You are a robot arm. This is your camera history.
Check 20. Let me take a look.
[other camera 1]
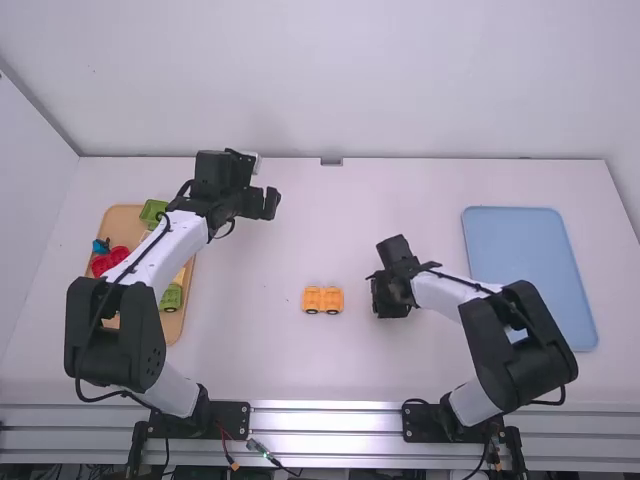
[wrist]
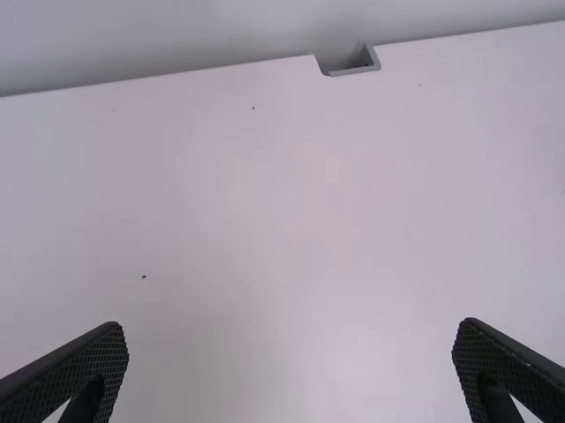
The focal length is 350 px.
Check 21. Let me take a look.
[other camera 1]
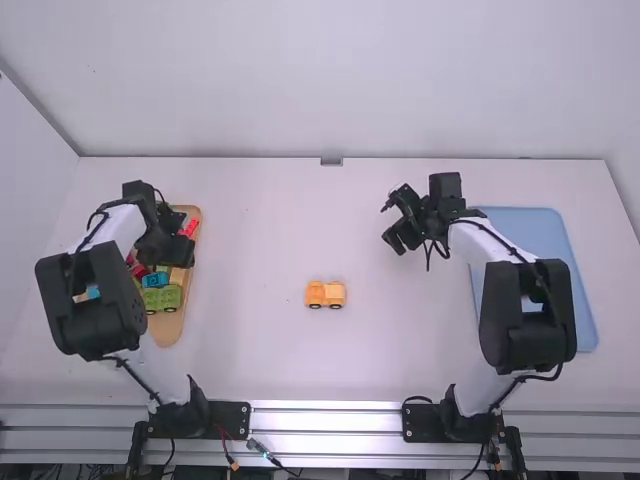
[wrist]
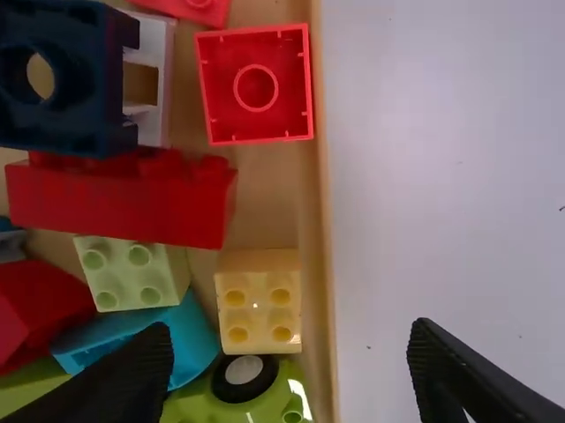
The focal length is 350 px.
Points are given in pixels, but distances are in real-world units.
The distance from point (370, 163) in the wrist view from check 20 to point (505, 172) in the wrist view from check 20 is 0.139 m.
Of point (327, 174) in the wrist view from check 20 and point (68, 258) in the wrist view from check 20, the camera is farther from point (327, 174) in the wrist view from check 20.
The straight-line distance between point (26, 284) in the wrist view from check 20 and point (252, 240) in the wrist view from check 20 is 0.163 m.
